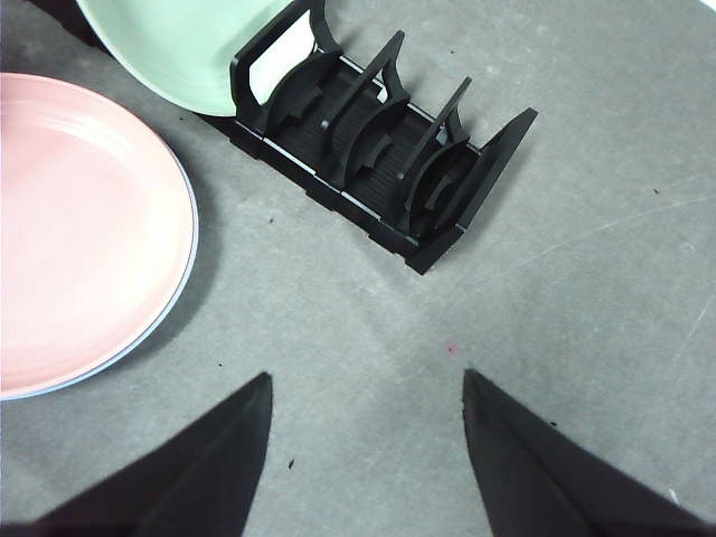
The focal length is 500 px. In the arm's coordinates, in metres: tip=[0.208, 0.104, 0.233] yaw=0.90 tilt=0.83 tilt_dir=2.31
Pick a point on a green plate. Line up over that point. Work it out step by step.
Green plate: pixel (191, 38)
Where the gripper would land: (301, 460)
Gap right in the picture ≈ -0.097 m
Gap up in the picture ≈ 0.260 m
Picture right, in the arm's axes = (cos(yaw), sin(yaw)) = (cos(0.90), sin(0.90)) = (0.622, 0.783)
Picture up, in the arm's axes = (-sin(yaw), cos(yaw)) = (-0.783, 0.622)
Move = gap right × picture right + gap up × picture up = -0.097 × (0.622, 0.783) + 0.260 × (-0.783, 0.622) = (-0.264, 0.086) m
Goal = tip + move = (0.208, 0.104) + (-0.264, 0.086) = (-0.056, 0.190) m
Length of the move = √((-0.264)² + 0.086²) = 0.278 m
Lined up before the move (within 0.02 m)? 0.278 ≥ 0.02, so no
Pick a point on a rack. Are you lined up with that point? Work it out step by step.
Rack: pixel (380, 157)
Where the gripper would land: (301, 460)
Gap right in the picture ≈ 0.045 m
Gap up in the picture ≈ 0.220 m
Picture right, in the arm's axes = (cos(yaw), sin(yaw)) = (cos(0.90), sin(0.90)) = (0.622, 0.783)
Picture up, in the arm's axes = (-sin(yaw), cos(yaw)) = (-0.783, 0.622)
Move = gap right × picture right + gap up × picture up = 0.045 × (0.622, 0.783) + 0.220 × (-0.783, 0.622) = (-0.144, 0.172) m
Goal = tip + move = (0.208, 0.104) + (-0.144, 0.172) = (0.064, 0.276) m
Length of the move = √((-0.144)² + 0.172²) = 0.224 m
Lined up (within 0.02 m)? 0.224 ≥ 0.02, so no
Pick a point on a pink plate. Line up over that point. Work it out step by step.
Pink plate: pixel (78, 224)
Where the gripper would land: (301, 460)
Gap right in the picture ≈ -0.152 m
Gap up in the picture ≈ 0.136 m
Picture right, in the arm's axes = (cos(yaw), sin(yaw)) = (cos(0.90), sin(0.90)) = (0.622, 0.783)
Picture up, in the arm's axes = (-sin(yaw), cos(yaw)) = (-0.783, 0.622)
Move = gap right × picture right + gap up × picture up = -0.152 × (0.622, 0.783) + 0.136 × (-0.783, 0.622) = (-0.201, -0.034) m
Goal = tip + move = (0.208, 0.104) + (-0.201, -0.034) = (0.007, 0.070) m
Length of the move = √((-0.201)² + (-0.034)²) = 0.204 m
Lined up before the move (within 0.02 m)? 0.204 ≥ 0.02, so no
